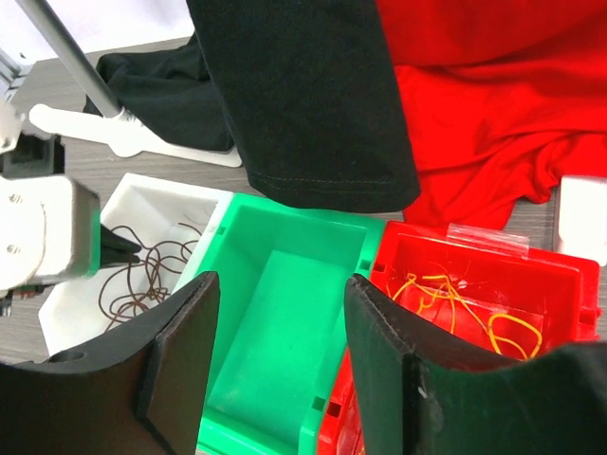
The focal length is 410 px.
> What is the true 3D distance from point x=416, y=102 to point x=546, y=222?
Estimated: 16.2cm.
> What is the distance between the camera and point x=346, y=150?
Looks like 18.6cm.
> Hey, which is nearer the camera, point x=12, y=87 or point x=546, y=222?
Point x=546, y=222.
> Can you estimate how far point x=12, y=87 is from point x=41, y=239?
approx 74.8cm
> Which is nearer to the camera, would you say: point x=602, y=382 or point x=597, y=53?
Point x=602, y=382, it seems.
